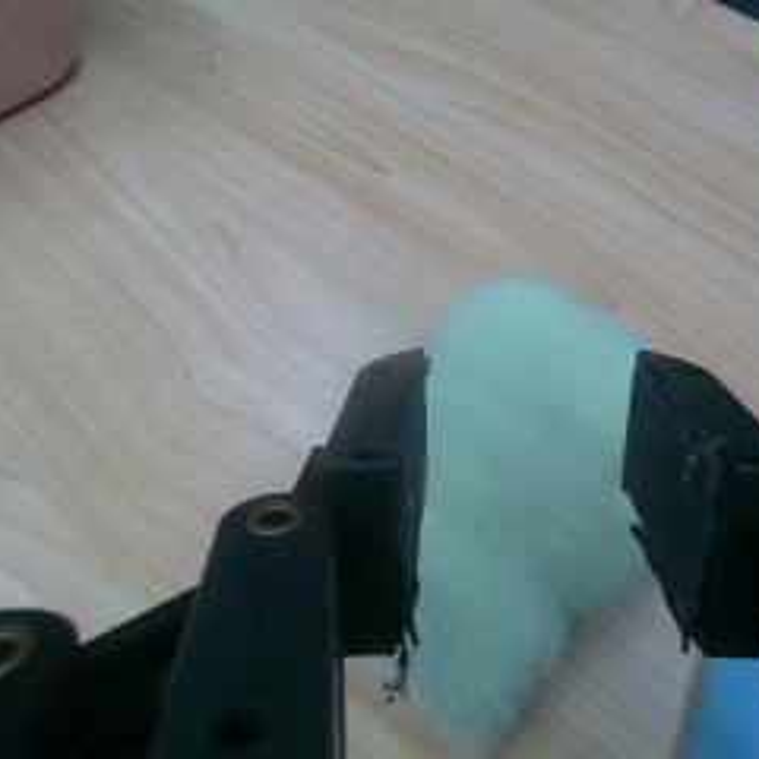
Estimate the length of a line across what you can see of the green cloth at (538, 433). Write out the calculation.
Real size ≈ 10.9 cm
Edge pixels: (521, 706), (548, 286)
Size in the image = √((548 - 521)² + (706 - 286)²) = 421 px
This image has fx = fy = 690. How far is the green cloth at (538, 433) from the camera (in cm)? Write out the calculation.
Depth = focal length · real size / size in the image = 690 · 10.9 / 421 = 17.9 cm
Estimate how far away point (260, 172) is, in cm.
24.7
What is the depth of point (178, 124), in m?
0.26
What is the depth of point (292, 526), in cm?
6.8
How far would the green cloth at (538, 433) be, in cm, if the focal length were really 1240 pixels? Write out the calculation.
Depth = focal length · real size / size in the image = 1240 · 10.9 / 421 = 32.1 cm
